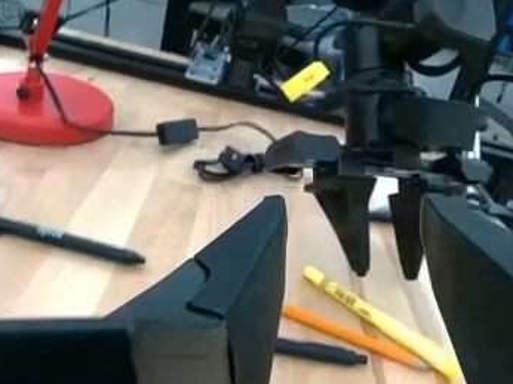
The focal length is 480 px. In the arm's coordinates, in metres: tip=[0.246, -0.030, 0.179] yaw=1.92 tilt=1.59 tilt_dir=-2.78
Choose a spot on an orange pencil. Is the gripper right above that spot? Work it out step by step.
Orange pencil: pixel (295, 313)
Spot straight below the gripper: below the picture
Gap right in the picture ≈ 0.036 m
Gap up in the picture ≈ 0.195 m
Picture right, in the arm's axes = (cos(yaw), sin(yaw)) = (cos(1.92), sin(1.92)) = (-0.342, 0.940)
Picture up, in the arm's axes = (-sin(yaw), cos(yaw)) = (-0.940, -0.342)
Move = gap right · picture right + gap up · picture up = 0.036 · (-0.342, 0.940) + 0.195 · (-0.940, -0.342) = (-0.196, -0.033) m
Goal = tip + move = (0.246, -0.030) + (-0.196, -0.033) = (0.050, -0.063) m
Length of the move = √((-0.196)² + (-0.033)²) = 0.199 m
Lined up (within 0.02 m)? 0.199 ≥ 0.02, so no
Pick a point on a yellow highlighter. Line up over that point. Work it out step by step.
Yellow highlighter: pixel (441, 359)
Spot straight below the gripper: below the picture
Gap right in the picture ≈ 0.147 m
Gap up in the picture ≈ 0.181 m
Picture right, in the arm's axes = (cos(yaw), sin(yaw)) = (cos(1.92), sin(1.92)) = (-0.342, 0.940)
Picture up, in the arm's axes = (-sin(yaw), cos(yaw)) = (-0.940, -0.342)
Move = gap right · picture right + gap up · picture up = 0.147 · (-0.342, 0.940) + 0.181 · (-0.940, -0.342) = (-0.220, 0.076) m
Goal = tip + move = (0.246, -0.030) + (-0.220, 0.076) = (0.026, 0.046) m
Length of the move = √((-0.220)² + 0.076²) = 0.233 m
Lined up before the move (within 0.02 m)? 0.233 ≥ 0.02, so no
